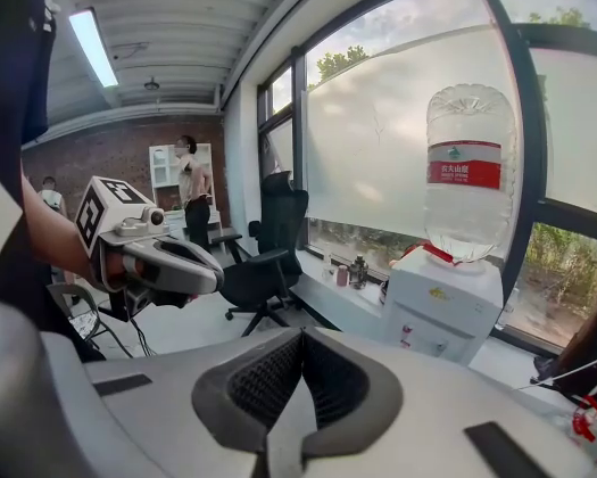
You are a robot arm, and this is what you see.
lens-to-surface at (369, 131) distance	1.0 metres
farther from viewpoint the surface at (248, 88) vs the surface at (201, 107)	the surface at (201, 107)
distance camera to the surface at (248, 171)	2.3 metres
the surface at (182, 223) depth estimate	2.5 metres
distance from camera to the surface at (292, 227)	1.2 metres
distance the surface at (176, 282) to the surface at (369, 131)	1.3 metres
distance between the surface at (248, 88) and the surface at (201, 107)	0.9 metres
